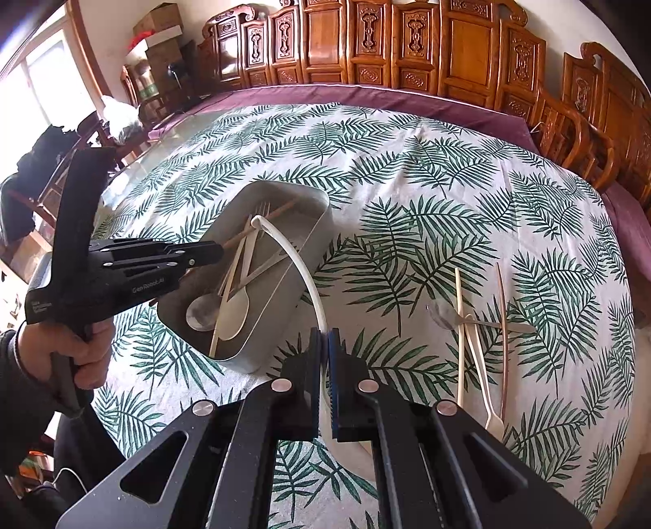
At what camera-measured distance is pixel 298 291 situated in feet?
0.825

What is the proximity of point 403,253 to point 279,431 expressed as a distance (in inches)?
9.63

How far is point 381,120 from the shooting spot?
46.4 cm

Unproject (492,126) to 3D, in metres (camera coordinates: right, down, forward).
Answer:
(0.608, -0.535, 0.635)

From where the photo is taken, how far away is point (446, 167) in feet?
1.156

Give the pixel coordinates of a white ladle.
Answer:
(301, 265)

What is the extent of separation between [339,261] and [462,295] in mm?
142

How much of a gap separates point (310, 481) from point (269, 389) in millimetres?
167

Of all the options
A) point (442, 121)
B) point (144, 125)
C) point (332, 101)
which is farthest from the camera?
point (144, 125)

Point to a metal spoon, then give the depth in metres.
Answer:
(199, 313), 0.243 metres

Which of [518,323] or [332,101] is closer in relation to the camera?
[518,323]

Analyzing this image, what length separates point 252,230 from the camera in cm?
30.4

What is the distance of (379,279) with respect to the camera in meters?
0.262

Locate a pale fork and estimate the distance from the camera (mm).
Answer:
[490,419], 165 mm

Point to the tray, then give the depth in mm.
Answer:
(285, 293), 226 mm

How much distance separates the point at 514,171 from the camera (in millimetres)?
337

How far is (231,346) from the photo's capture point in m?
0.236

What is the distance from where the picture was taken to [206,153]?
0.496 m

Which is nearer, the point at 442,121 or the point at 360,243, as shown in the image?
the point at 360,243

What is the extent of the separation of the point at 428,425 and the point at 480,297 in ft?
0.712

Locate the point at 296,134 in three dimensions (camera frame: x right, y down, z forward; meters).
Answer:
(-0.060, -0.297, 0.468)
